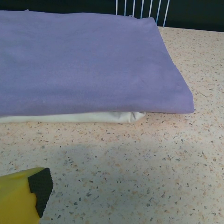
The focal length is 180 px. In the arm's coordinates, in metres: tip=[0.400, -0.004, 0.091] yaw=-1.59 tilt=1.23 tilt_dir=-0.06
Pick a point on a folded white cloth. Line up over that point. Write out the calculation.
Folded white cloth: at (80, 116)
Where the gripper would land: (127, 217)
Error right in the image: about -0.056 m
Error up in the image: about 0.090 m
Image right, in the arm's axes = (cos(yaw), sin(yaw)) = (cos(-1.59), sin(-1.59)) = (-0.019, -1.000)
Image up, in the arm's axes = (-sin(yaw), cos(yaw)) = (1.000, -0.019)
Move = error right * image right + error up * image up = -0.056 * (-0.019, -1.000) + 0.090 * (1.000, -0.019) = (0.091, 0.054) m
Target = tip + move = (0.400, -0.004) + (0.091, 0.054) = (0.491, 0.050) m
Length of the move = sqrt(0.091^2 + 0.054^2) = 0.106 m
Already lined up (within 0.02 m)? 0.106 >= 0.02, so no
